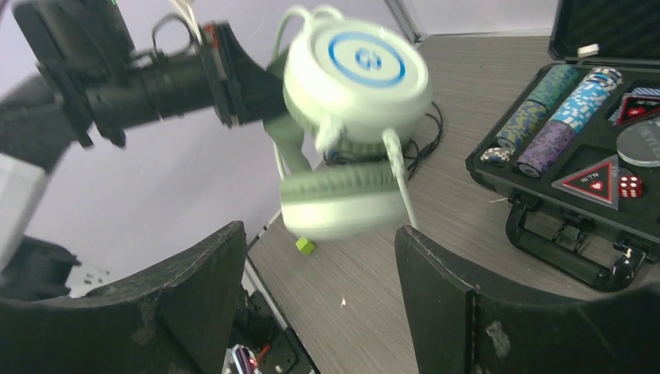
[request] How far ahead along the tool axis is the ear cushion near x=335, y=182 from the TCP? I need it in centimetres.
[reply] about 7.2 cm
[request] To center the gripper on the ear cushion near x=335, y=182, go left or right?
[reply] right
